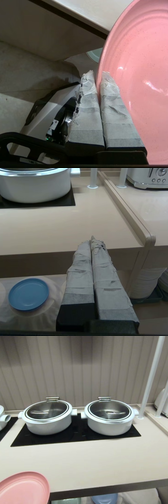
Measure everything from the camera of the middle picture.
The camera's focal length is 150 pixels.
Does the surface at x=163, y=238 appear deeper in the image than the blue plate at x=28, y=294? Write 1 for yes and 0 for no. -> 0
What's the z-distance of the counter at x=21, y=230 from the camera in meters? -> approx. 0.441 m
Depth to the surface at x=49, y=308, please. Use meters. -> approx. 0.693 m
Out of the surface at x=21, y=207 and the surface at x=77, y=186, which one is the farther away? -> the surface at x=77, y=186
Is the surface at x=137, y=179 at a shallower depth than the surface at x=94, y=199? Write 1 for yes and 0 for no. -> 0
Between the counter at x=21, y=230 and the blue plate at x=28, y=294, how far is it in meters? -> approx. 0.407 m
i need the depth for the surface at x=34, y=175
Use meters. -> approx. 0.499 m
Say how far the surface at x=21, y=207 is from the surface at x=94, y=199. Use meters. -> approx. 0.294 m
